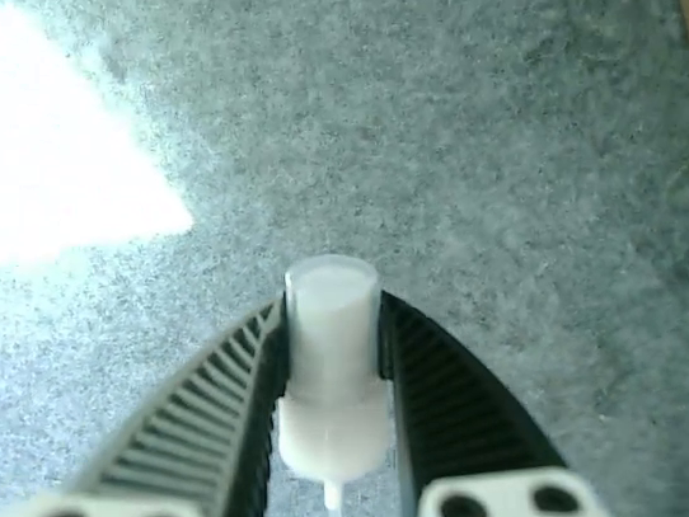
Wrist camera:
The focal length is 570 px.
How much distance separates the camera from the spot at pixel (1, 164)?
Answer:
about 35.8 cm
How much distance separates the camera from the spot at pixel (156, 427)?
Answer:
about 9.5 cm
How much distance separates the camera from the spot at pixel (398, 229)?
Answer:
about 29.0 cm
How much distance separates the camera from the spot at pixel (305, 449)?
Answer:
about 13.4 cm
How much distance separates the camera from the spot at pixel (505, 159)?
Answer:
about 27.5 cm
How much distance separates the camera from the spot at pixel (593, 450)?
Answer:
about 26.8 cm
